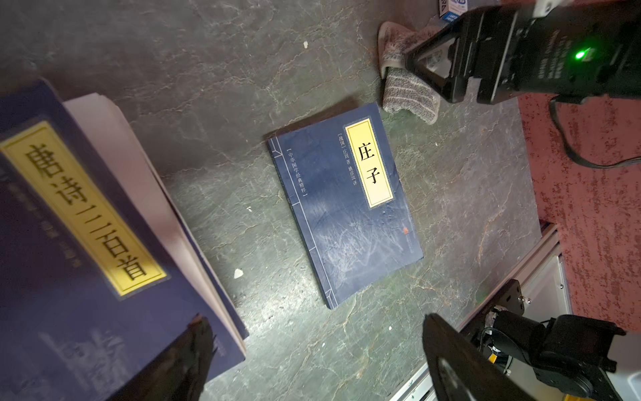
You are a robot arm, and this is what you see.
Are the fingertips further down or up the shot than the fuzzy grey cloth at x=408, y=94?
down
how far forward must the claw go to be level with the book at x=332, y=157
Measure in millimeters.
184 mm
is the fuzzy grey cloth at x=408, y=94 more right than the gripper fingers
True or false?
true
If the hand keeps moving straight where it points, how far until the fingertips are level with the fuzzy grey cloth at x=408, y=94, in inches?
10 in
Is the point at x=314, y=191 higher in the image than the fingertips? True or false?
true
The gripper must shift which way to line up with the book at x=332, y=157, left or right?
right
